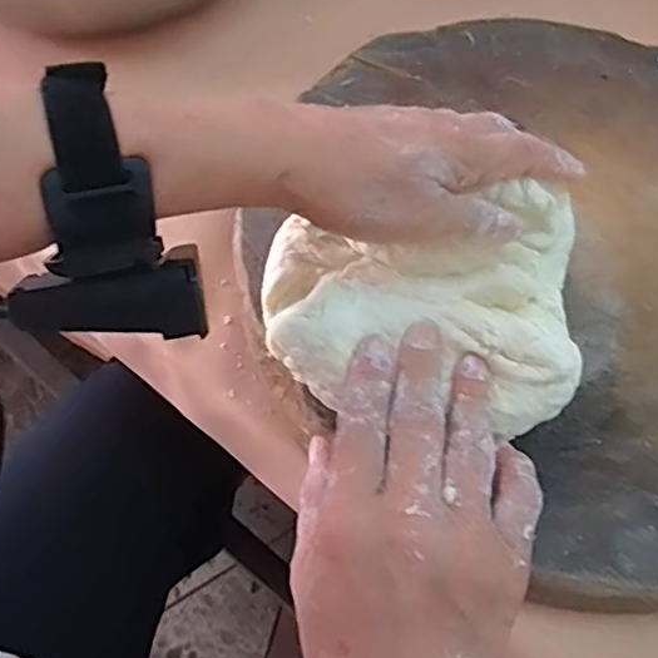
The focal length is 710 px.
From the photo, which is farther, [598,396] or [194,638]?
[194,638]

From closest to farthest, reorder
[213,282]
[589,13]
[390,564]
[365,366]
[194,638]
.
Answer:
[390,564] → [365,366] → [213,282] → [589,13] → [194,638]

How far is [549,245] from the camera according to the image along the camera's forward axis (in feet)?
1.074

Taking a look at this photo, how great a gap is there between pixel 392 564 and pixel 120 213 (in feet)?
0.494

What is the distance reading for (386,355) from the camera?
29.6cm

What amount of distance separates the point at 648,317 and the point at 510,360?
0.111m

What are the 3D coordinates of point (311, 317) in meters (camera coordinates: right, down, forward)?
(-0.008, -0.006, 0.307)

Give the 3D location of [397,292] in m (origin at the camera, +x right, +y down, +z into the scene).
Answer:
(0.031, -0.017, 0.321)

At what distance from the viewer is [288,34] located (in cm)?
51.3

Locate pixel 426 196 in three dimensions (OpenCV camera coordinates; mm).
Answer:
(38, -52, 272)

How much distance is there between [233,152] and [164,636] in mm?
883

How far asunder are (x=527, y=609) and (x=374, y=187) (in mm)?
198

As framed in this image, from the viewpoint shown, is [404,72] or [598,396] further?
[404,72]

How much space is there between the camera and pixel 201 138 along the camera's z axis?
0.805ft

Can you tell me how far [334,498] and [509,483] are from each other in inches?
2.55

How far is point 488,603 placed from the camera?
0.242 meters

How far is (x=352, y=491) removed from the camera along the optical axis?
10.06 inches

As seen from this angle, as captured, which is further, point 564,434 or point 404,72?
point 404,72

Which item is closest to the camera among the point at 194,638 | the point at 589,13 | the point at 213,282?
the point at 213,282

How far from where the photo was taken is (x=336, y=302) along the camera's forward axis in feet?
0.999

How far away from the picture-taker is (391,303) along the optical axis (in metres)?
0.310

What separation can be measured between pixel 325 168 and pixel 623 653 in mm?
245

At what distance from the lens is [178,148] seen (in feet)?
0.798
